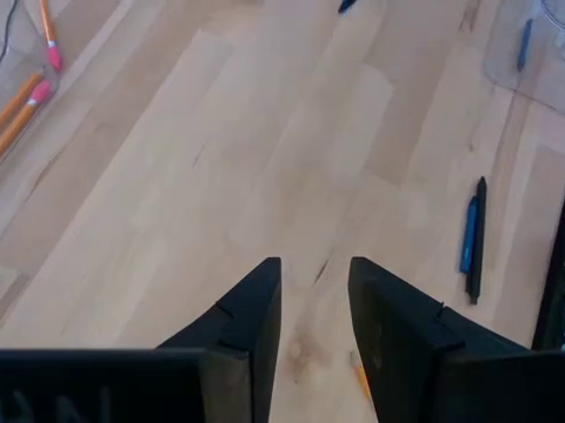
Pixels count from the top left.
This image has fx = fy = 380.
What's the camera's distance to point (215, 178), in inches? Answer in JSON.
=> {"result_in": 15.6}
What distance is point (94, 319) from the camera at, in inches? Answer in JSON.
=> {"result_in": 13.5}
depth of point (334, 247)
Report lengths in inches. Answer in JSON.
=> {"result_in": 15.5}
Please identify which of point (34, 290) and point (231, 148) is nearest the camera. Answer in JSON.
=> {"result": "point (34, 290)"}
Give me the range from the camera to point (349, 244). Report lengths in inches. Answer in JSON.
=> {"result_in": 15.6}
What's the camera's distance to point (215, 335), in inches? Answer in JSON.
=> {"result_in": 2.5}
